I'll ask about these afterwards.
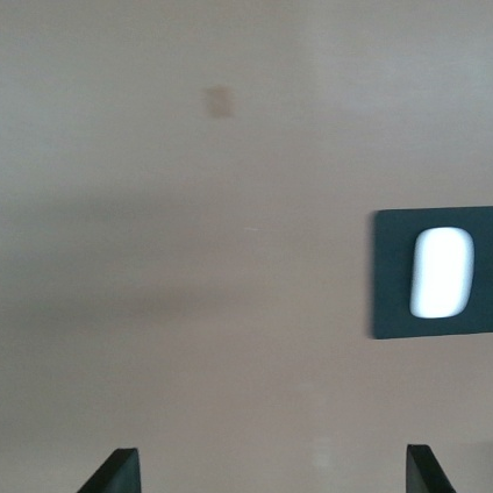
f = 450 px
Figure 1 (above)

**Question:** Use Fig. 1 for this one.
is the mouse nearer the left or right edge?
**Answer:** Right.

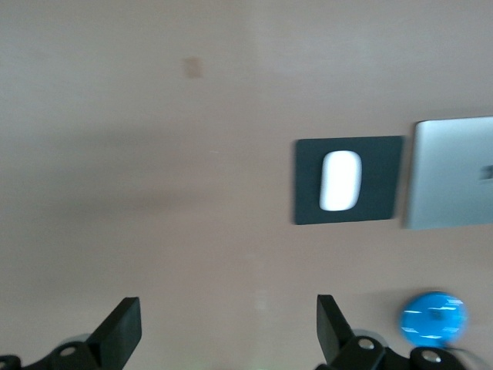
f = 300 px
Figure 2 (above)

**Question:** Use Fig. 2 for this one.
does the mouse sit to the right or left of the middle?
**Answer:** Right.

